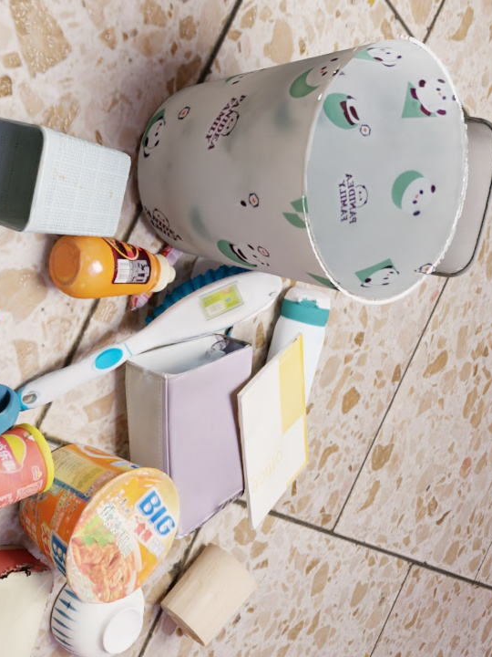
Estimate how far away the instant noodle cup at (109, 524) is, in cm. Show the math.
Edges: (159, 470), (79, 597)
Real size across the line of sight ≈ 16.0 cm
Apparent size = sqrt((159 - 79)^2 + (597 - 470)^2) = 150 px
Focal length ≈ 840 px
Depth = focal length * real size / apparent size = 840 * 16.0 / 150 = 89.6 cm
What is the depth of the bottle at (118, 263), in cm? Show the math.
Edges: (48, 268), (174, 268)
Real size across the line of sight ≈ 12.8 cm
Apparent size = 174 - 48 = 126 px
Depth = focal length * real size / apparent size = 840 * 12.8 / 126 = 85.3 cm
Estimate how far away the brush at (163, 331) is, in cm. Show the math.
Edges: (17, 393), (282, 278)
Real size across the line of sight ≈ 30.6 cm
Apparent size = sqrt((282 - 17)^2 + (393 - 278)^2) = 289 px
Depth = focal length * real size / apparent size = 840 * 30.6 / 289 = 88.9 cm
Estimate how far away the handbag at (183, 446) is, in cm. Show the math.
Edges: (193, 339), (180, 537)
Real size across the line of sight ≈ 22.9 cm
Apparent size = sqrt((193 - 180)^2 + (537 - 339)^2) = 198 px
Depth = focal length * real size / apparent size = 840 * 22.9 / 198 = 97.2 cm
